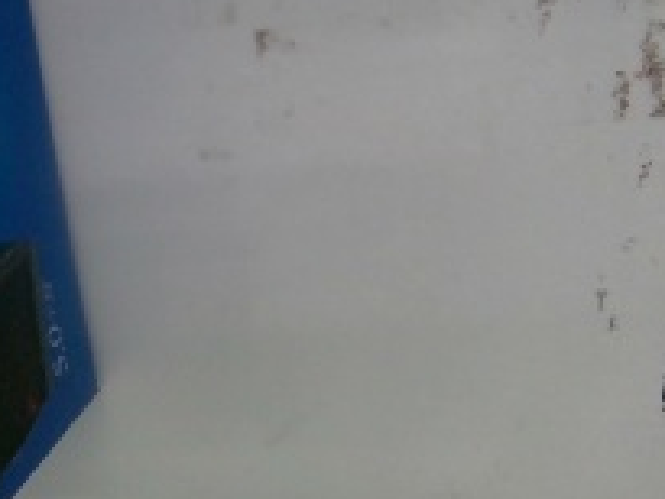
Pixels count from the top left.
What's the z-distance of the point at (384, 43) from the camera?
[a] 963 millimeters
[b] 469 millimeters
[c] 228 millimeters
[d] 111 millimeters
c

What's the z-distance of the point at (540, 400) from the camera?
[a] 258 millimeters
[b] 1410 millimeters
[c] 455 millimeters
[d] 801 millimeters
a

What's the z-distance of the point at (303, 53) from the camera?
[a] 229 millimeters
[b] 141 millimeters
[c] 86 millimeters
a

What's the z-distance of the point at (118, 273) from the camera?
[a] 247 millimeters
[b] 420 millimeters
a

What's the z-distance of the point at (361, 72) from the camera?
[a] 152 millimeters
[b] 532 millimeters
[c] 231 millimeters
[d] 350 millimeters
c

